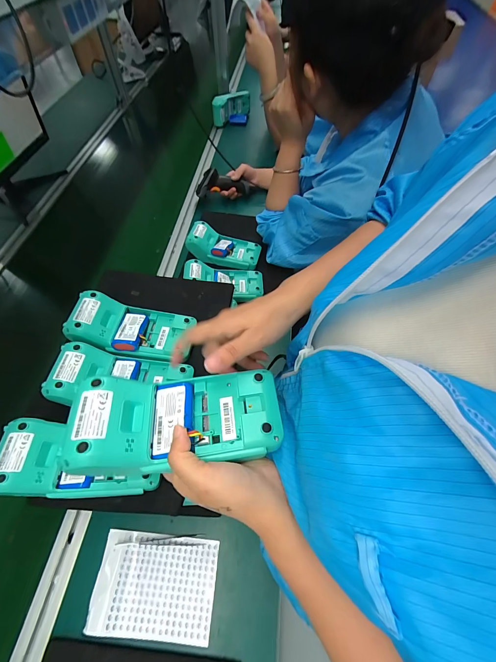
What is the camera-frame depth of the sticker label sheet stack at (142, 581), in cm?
39.4
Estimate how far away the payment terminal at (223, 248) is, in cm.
69.4
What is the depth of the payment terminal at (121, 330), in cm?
42.0
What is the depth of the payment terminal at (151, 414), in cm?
24.7
